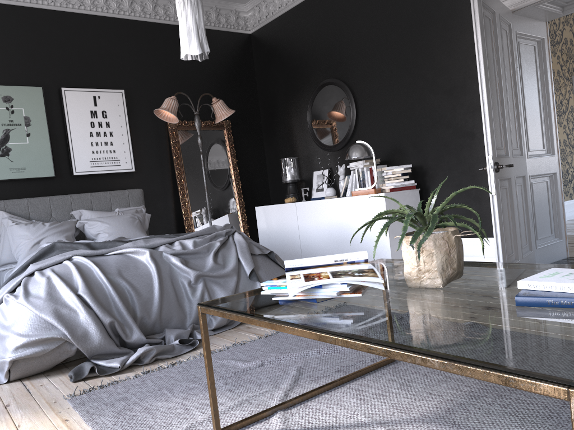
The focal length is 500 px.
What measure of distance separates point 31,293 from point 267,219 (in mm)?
3731

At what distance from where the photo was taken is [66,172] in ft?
19.7

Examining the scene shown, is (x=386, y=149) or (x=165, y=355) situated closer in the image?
(x=165, y=355)

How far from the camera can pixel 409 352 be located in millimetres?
1146

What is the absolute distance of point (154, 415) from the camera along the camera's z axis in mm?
2333

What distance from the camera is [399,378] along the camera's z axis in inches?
95.2

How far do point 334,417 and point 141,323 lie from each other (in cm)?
191

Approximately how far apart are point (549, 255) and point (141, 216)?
4449 millimetres

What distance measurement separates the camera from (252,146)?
7.59 metres

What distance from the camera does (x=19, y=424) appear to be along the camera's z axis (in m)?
2.44

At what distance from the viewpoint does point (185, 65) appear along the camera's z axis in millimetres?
6962

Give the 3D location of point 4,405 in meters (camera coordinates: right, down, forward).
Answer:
(-1.56, 1.00, 2.75)

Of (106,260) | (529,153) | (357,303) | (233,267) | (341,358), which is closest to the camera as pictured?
(357,303)

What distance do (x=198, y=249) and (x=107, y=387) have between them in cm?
145

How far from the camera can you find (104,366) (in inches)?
124

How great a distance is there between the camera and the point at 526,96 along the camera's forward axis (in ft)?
15.4

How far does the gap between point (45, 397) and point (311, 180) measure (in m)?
4.75

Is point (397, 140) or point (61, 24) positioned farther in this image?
point (61, 24)

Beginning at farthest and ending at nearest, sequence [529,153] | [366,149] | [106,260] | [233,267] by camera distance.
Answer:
[366,149] > [529,153] > [233,267] > [106,260]

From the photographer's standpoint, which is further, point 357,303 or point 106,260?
point 106,260

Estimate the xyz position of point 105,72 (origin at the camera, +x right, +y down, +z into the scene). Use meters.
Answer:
(-2.30, -1.93, 6.30)

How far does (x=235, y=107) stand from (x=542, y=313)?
21.7 ft

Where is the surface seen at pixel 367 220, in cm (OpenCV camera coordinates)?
(86, -5, 526)
